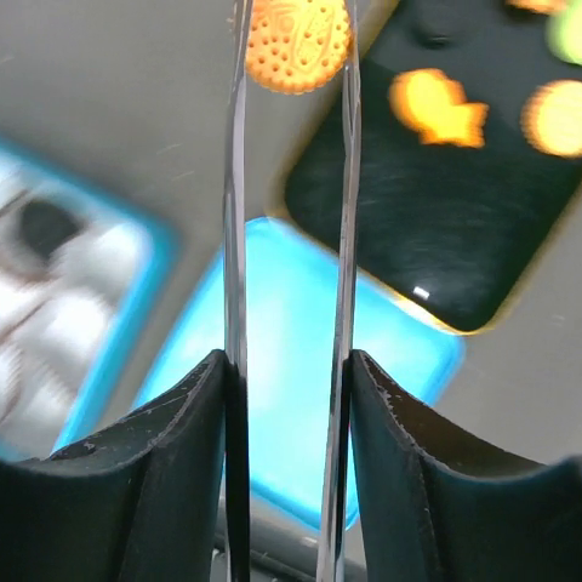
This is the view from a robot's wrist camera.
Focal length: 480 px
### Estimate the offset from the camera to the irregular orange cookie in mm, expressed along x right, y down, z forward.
(92, -128, 319)

